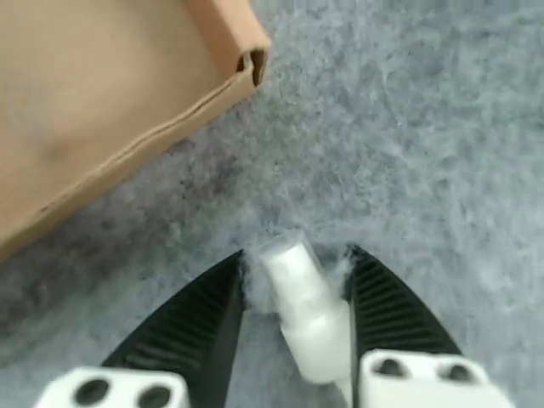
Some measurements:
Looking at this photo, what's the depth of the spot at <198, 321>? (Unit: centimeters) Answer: 9.8 centimeters
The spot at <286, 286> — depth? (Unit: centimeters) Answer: 11.1 centimeters
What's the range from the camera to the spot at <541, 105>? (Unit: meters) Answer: 0.118 meters
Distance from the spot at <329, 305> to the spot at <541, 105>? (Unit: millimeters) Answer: 90 millimeters
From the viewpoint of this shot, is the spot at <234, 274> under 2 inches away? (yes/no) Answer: No
